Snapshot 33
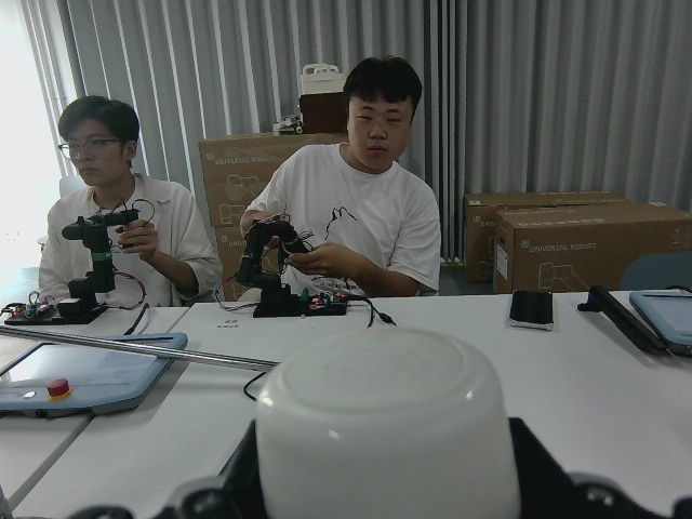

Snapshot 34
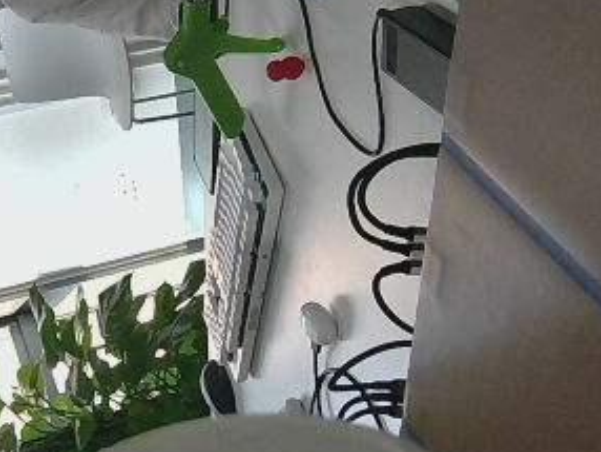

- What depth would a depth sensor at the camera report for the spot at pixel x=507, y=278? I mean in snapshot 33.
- 2.62 metres
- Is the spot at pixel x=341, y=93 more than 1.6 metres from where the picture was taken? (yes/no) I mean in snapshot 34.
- no
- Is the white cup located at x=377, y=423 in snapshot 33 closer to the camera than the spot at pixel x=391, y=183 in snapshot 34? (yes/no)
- yes
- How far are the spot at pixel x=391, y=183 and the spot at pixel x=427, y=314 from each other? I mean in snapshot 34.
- 0.17 metres
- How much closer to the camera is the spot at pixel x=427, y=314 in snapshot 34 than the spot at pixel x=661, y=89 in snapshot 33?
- 2.31 metres
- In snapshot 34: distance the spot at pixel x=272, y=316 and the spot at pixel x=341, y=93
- 0.42 metres
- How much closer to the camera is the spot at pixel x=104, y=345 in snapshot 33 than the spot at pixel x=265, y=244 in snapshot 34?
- 0.27 metres
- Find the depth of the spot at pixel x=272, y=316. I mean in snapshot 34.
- 1.22 metres
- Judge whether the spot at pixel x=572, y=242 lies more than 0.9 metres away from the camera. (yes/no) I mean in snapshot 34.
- no
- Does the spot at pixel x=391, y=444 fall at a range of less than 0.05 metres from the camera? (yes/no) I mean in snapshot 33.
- no
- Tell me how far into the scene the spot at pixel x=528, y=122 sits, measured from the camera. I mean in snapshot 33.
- 3.08 metres
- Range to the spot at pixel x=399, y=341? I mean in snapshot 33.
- 0.13 metres
